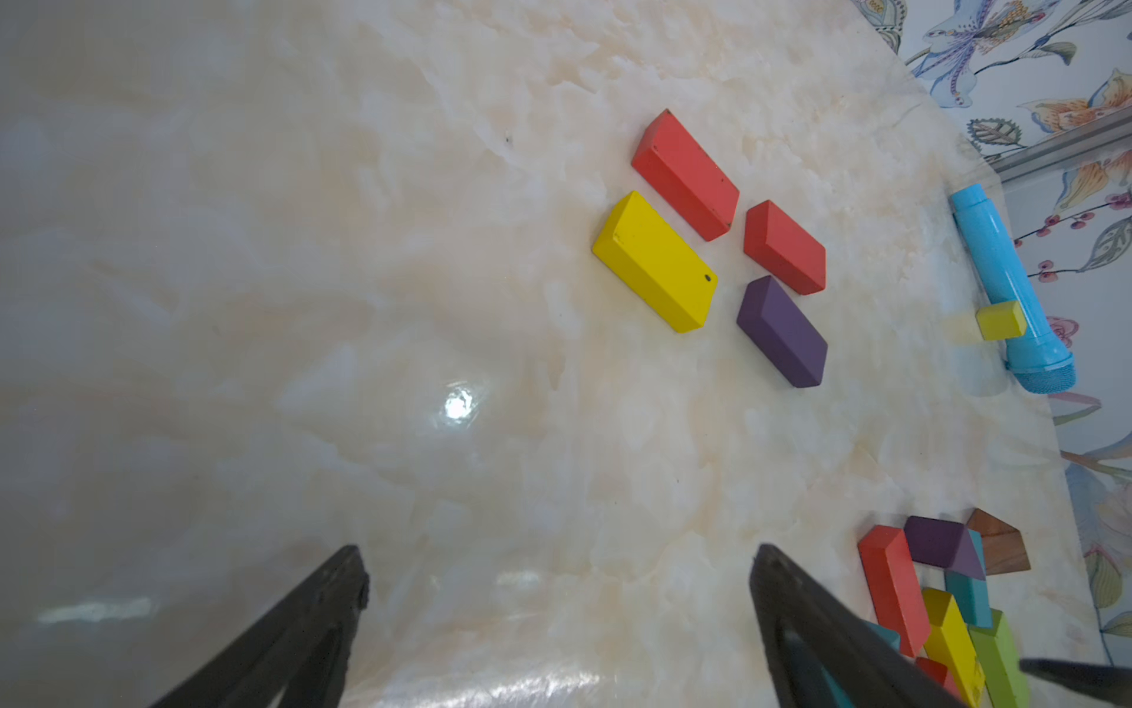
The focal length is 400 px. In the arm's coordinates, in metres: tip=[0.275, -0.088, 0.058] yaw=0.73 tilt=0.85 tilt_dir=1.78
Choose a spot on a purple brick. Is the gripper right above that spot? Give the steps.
Purple brick: at (782, 331)
Where the gripper would land: (495, 535)
Offset right in the image: about 0.154 m
Offset up in the image: about 0.084 m
Image right, in the arm's axes = (cos(yaw), sin(yaw)) = (cos(0.73), sin(0.73)) = (0.745, 0.667)
Image up, in the arm's axes = (-sin(yaw), cos(yaw)) = (-0.667, 0.745)
Move = offset right * image right + offset up * image up = 0.154 * (0.745, 0.667) + 0.084 * (-0.667, 0.745) = (0.059, 0.165) m
New position = tip + move = (0.275, -0.088) + (0.059, 0.165) = (0.334, 0.077) m
Length of the move = sqrt(0.059^2 + 0.165^2) = 0.175 m
Lined up (within 0.02 m)? 0.175 >= 0.02, so no
